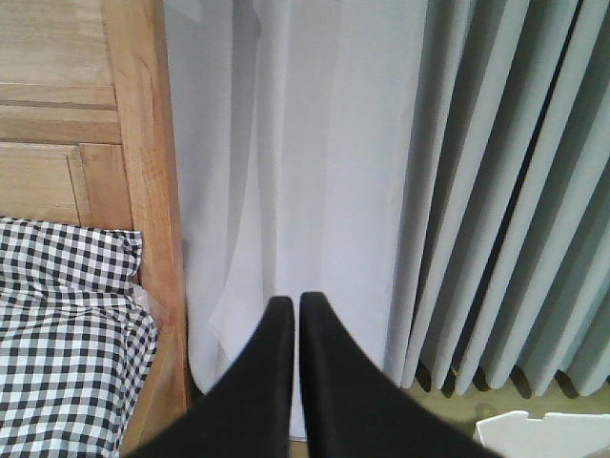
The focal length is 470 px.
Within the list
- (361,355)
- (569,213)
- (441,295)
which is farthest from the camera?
(441,295)

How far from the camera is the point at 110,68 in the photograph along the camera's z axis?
2.131 ft

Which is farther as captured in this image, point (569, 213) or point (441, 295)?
point (441, 295)

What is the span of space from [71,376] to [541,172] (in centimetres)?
86.2

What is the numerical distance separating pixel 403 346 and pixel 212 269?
52.4cm

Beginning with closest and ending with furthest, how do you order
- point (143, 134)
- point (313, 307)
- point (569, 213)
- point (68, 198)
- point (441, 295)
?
point (313, 307) < point (143, 134) < point (68, 198) < point (569, 213) < point (441, 295)

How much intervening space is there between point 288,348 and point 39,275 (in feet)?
2.416

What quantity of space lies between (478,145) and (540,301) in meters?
0.436

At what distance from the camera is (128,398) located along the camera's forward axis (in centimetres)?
65.6

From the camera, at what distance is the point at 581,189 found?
0.961 meters

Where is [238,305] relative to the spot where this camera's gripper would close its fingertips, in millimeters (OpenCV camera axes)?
(-109, 151, 798)

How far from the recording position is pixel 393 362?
3.836 ft

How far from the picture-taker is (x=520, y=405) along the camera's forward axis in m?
1.251

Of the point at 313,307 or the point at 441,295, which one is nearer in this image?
the point at 313,307

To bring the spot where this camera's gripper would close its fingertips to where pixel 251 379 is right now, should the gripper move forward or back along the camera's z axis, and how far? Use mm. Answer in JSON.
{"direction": "back", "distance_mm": 39}

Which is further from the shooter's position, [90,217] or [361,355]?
[90,217]

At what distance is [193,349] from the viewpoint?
3.063ft

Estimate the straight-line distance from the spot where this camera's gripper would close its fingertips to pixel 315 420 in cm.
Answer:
3.5

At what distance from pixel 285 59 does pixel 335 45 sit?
0.315ft

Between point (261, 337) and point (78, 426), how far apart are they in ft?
1.815

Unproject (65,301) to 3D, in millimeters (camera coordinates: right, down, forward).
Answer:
(-334, 130, 701)

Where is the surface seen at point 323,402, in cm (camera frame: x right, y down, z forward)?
(0.4, 3.0, 7.6)

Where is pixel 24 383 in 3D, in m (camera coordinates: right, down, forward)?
(-0.323, 0.204, 0.576)

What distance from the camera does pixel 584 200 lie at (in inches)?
38.49

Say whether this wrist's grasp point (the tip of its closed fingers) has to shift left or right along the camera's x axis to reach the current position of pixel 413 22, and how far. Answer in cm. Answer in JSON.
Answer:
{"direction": "right", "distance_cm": 17.8}

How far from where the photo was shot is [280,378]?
0.269 feet

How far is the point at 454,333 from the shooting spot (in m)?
1.145
